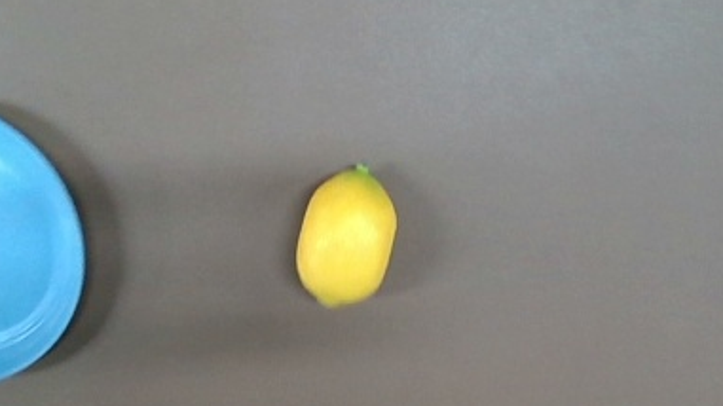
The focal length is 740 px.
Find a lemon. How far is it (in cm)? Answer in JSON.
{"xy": [346, 241], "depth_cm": 45.1}
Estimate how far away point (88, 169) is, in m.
0.51
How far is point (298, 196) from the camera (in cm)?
51.0
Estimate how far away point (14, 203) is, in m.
0.51
